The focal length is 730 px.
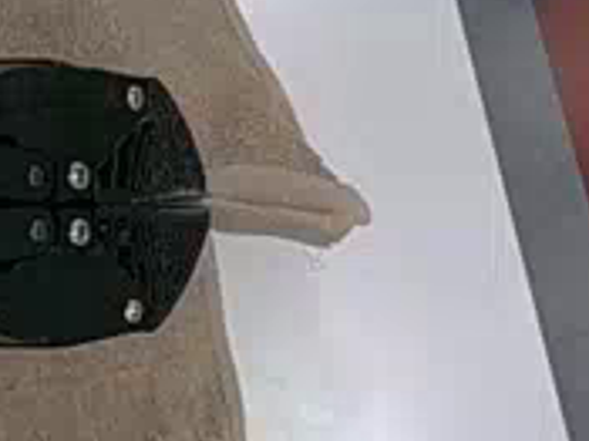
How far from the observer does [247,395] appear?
0.343 metres

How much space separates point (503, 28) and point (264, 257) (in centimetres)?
186.9

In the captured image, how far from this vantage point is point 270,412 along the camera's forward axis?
347mm

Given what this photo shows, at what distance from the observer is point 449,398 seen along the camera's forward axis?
41.4 centimetres

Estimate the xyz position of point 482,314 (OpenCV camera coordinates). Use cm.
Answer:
(11.7, 5.9, 44.4)

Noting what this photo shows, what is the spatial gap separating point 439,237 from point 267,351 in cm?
14.0

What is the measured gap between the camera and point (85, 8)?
0.320 metres

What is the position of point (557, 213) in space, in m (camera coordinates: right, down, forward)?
(0.749, -0.018, 2.000)

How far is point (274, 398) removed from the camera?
1.147 ft

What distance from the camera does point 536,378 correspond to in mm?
460

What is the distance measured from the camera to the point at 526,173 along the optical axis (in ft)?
6.403

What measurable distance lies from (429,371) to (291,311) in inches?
3.80

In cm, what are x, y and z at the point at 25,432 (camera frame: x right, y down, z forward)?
(-9.2, 7.5, 28.5)

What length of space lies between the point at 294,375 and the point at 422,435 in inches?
3.48

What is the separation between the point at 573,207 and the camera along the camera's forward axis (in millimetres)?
2055

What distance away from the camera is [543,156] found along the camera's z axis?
2.025 m

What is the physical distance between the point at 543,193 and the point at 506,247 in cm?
161.7

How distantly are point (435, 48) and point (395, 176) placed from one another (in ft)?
0.347
